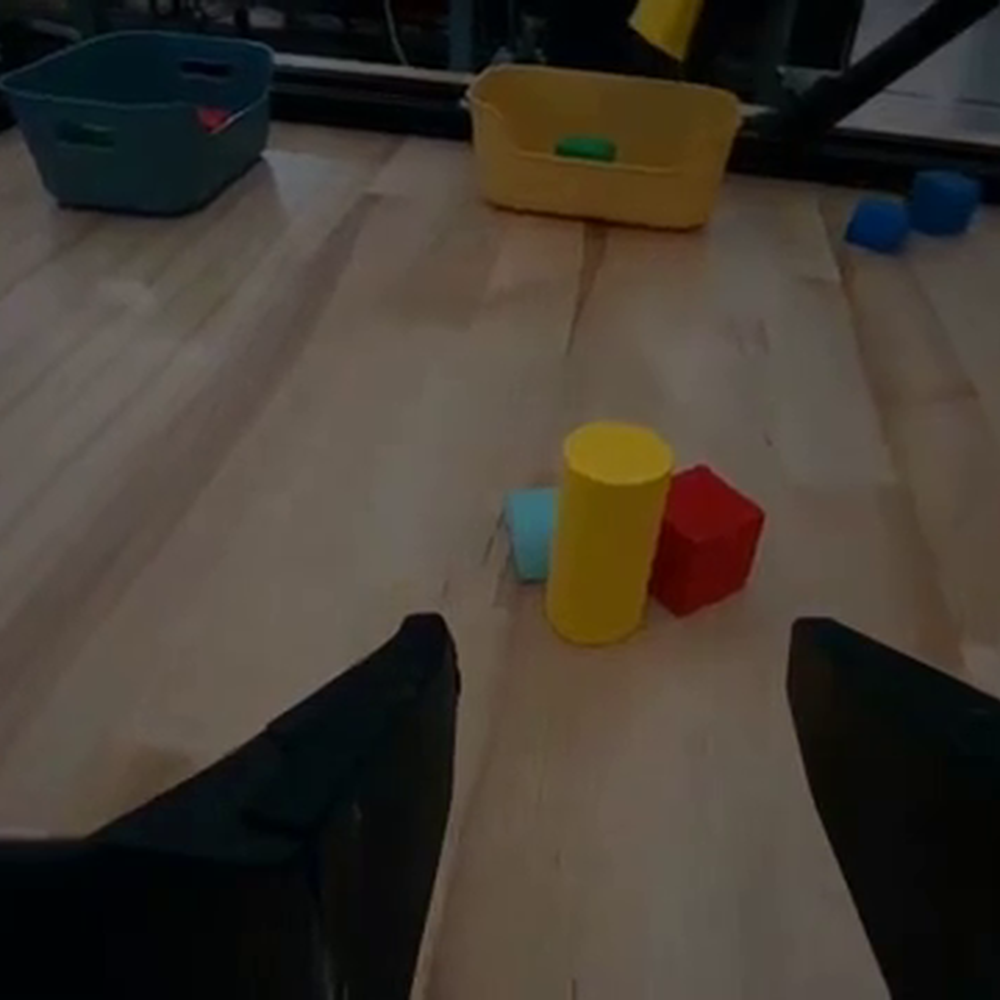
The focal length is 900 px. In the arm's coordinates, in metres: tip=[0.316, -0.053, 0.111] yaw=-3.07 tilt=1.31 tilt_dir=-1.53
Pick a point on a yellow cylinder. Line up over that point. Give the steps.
Yellow cylinder: pixel (609, 529)
Going straight down, the gripper lands: below the picture
Offset right in the picture ~ 0.010 m
Offset up in the picture ~ 0.111 m
Picture right, in the arm's axes = (cos(yaw), sin(yaw)) = (cos(-3.07), sin(-3.07)) = (-0.997, -0.072)
Picture up, in the arm's axes = (-sin(yaw), cos(yaw)) = (0.072, -0.997)
Move = offset right * picture right + offset up * picture up = 0.010 * (-0.997, -0.072) + 0.111 * (0.072, -0.997) = (-0.002, -0.111) m
Target = tip + move = (0.316, -0.053) + (-0.002, -0.111) = (0.314, -0.164) m
Length of the move = sqrt((-0.002)**2 + (-0.111)**2) = 0.111 m
Lined up before the move (within 0.02 m)? 0.111 >= 0.02, so no
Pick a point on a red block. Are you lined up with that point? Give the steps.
Red block: pixel (704, 537)
Going straight down, the gripper lands: below the picture
Offset right in the picture ~ 0.040 m
Offset up in the picture ~ 0.126 m
Picture right, in the arm's axes = (cos(yaw), sin(yaw)) = (cos(-3.07), sin(-3.07)) = (-0.997, -0.072)
Picture up, in the arm's axes = (-sin(yaw), cos(yaw)) = (0.072, -0.997)
Move = offset right * picture right + offset up * picture up = 0.040 * (-0.997, -0.072) + 0.126 * (0.072, -0.997) = (-0.031, -0.129) m
Target = tip + move = (0.316, -0.053) + (-0.031, -0.129) = (0.285, -0.182) m
Length of the move = sqrt((-0.031)**2 + (-0.129)**2) = 0.133 m
Lined up (within 0.02 m)? 0.133 >= 0.02, so no
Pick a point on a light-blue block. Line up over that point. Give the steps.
Light-blue block: pixel (531, 531)
Going straight down, the gripper lands: below the picture
Offset right in the picture ~ -0.009 m
Offset up in the picture ~ 0.144 m
Picture right, in the arm's axes = (cos(yaw), sin(yaw)) = (cos(-3.07), sin(-3.07)) = (-0.997, -0.072)
Picture up, in the arm's axes = (-sin(yaw), cos(yaw)) = (0.072, -0.997)
Move = offset right * picture right + offset up * picture up = -0.009 * (-0.997, -0.072) + 0.144 * (0.072, -0.997) = (0.019, -0.143) m
Target = tip + move = (0.316, -0.053) + (0.019, -0.143) = (0.335, -0.196) m
Length of the move = sqrt(0.019**2 + (-0.143)**2) = 0.144 m
Lined up before the move (within 0.02 m)? 0.144 >= 0.02, so no
